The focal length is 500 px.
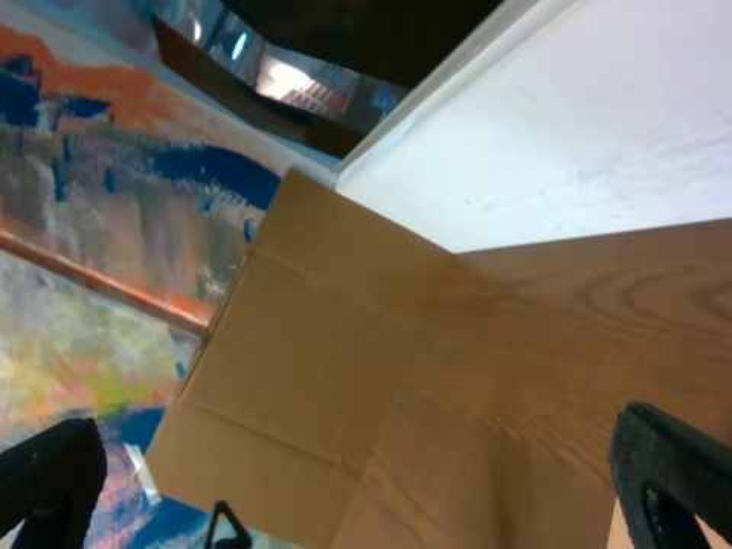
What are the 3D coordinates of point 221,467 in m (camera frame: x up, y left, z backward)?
(-0.453, 0.339, -1.143)

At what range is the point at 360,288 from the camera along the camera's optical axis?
4.057 feet

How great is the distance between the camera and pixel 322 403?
3.964 ft

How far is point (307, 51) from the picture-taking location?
2.479 feet

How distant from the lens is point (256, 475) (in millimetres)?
1165

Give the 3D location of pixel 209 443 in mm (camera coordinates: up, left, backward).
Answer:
(-394, 366, -1136)

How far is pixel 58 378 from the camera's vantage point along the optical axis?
1057 mm

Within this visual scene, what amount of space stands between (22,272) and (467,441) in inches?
39.11

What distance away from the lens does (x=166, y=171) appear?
112.2cm

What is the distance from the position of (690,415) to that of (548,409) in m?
0.219

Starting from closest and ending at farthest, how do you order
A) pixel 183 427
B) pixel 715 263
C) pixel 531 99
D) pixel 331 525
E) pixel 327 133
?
1. pixel 531 99
2. pixel 715 263
3. pixel 327 133
4. pixel 183 427
5. pixel 331 525

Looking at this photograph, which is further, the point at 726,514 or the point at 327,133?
the point at 327,133

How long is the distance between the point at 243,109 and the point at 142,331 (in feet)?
1.823

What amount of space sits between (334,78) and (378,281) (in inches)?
22.21

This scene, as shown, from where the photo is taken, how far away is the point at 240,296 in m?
1.158

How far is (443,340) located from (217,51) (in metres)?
0.763

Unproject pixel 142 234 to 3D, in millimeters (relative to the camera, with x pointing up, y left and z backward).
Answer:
(93, 515, -1108)

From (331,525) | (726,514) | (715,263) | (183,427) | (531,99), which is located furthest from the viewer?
(331,525)

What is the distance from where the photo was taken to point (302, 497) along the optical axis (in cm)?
119.7

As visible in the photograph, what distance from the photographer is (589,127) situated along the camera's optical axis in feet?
1.825

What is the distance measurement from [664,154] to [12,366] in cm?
124.1

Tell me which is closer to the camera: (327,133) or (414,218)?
(327,133)

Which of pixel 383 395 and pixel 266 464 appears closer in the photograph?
pixel 266 464
